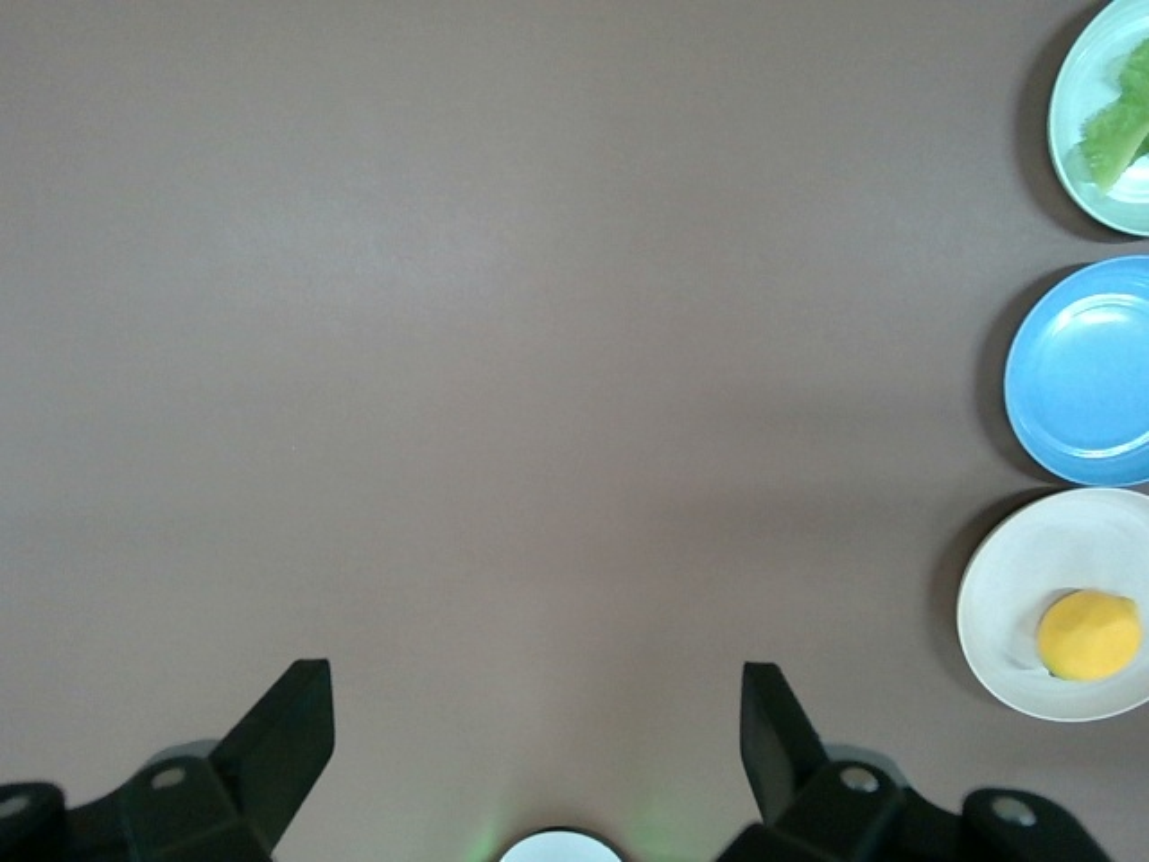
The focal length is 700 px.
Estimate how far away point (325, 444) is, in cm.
64.6
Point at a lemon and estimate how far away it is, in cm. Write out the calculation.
Position in the image: (1087, 634)
Opposite edges: (1089, 589), (1089, 681)
Size in the image = 681 - 589 = 92 px
Actual size ≈ 8.0 cm
Depth = focal length × actual size / size in the image = 700 × 8.0 / 92 = 60.9 cm
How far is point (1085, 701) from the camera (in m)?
0.65
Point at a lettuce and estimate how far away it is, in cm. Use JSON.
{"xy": [1117, 124], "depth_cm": 56.0}
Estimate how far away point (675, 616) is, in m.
0.67
